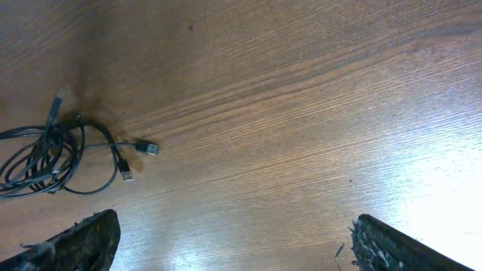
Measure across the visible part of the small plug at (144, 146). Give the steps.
Real size: about 3.3 cm
Edges: (135, 144), (158, 151)
Size in pixels = sqrt((158 - 135)^2 + (151 - 144)^2) = 24 px
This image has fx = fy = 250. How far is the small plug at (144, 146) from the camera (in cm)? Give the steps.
Distance = focal length * real size / size in pixels = 250 * 3.3 / 24 = 34.4 cm
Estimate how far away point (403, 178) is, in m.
0.253
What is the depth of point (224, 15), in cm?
26.5
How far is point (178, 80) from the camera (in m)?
0.292
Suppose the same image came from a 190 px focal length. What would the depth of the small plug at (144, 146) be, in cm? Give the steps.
Distance = focal length * real size / size in pixels = 190 * 3.3 / 24 = 26.1 cm
